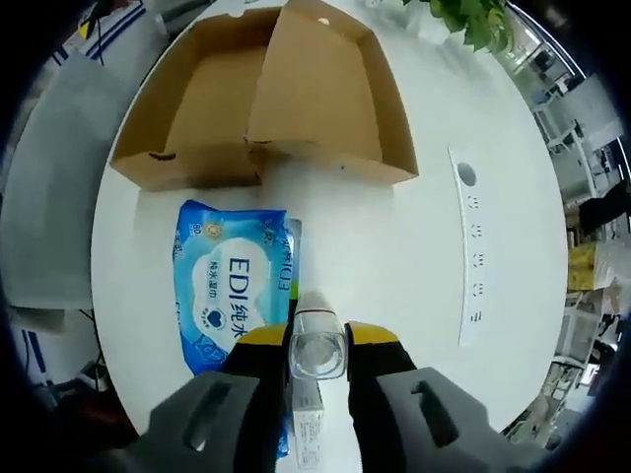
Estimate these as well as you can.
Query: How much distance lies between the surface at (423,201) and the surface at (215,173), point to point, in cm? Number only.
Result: 23.6
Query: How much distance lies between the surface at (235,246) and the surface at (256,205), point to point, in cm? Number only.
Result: 6.0
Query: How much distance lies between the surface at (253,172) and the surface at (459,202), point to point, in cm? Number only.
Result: 26.4
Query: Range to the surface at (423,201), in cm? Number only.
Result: 23.1
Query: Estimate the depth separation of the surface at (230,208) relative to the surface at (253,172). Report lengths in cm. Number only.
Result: 3.0
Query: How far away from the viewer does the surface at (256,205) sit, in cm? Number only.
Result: 21.4
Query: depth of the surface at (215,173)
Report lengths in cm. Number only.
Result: 17.5
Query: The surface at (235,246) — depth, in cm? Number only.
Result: 17.2
